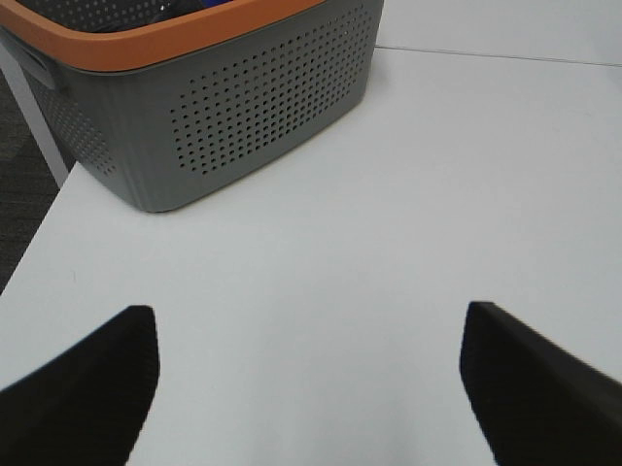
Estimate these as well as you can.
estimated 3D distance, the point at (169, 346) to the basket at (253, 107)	22.3 centimetres
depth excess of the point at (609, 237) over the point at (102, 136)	7.9 centimetres
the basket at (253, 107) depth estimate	44.9 centimetres
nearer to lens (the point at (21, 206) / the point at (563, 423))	the point at (563, 423)
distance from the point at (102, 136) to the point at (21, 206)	123.6 centimetres
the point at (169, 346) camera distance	38.4 centimetres
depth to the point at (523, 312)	42.0 centimetres
